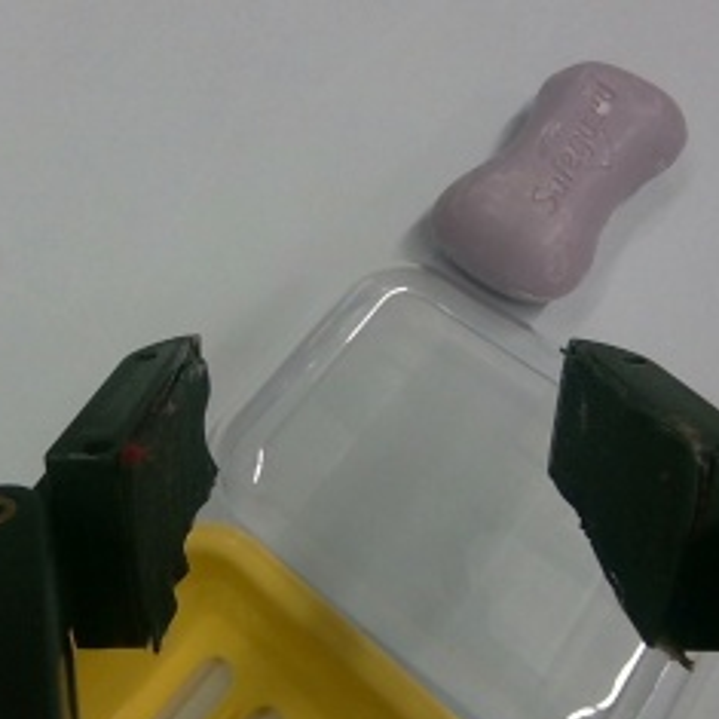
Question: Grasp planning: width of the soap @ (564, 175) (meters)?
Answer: 0.040 m

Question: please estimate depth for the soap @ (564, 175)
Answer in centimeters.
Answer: 19.9 cm

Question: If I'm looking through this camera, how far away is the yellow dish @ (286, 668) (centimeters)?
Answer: 16.5 cm

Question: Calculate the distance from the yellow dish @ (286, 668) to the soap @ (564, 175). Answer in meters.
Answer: 0.159 m

